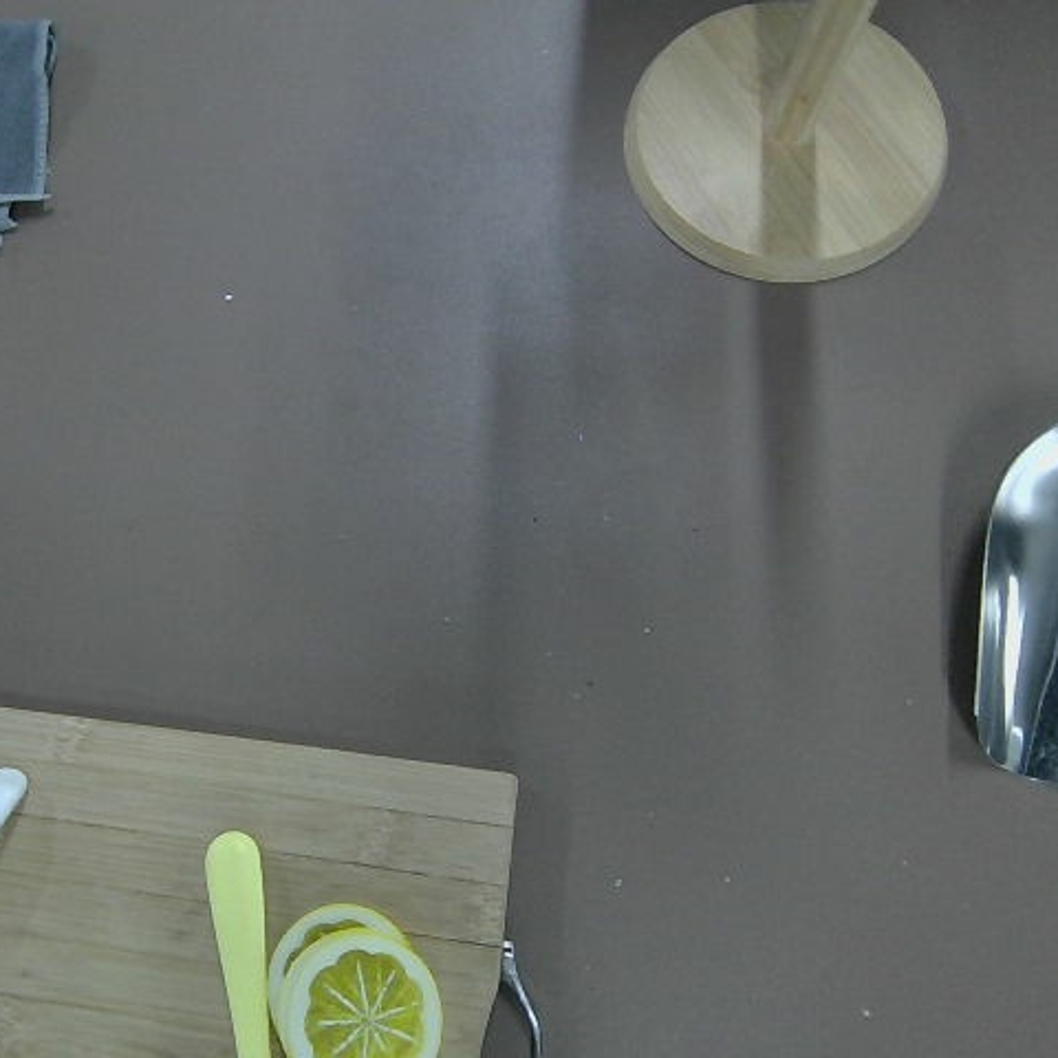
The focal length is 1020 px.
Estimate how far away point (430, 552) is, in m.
0.45
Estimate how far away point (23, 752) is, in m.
0.42
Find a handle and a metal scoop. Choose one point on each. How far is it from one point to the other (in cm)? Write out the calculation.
Handle: at (230, 858), depth ≈ 39.9 cm
Metal scoop: at (1043, 704), depth ≈ 40.0 cm
Difference across the image ≈ 32.5 cm
Depth difference = 40.0 - 39.9 = 0.1 cm
Total distance = √(difference across the image² + depth difference²) = √(32.5² + 0.1²) = 32.5 cm
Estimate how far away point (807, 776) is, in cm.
41.5
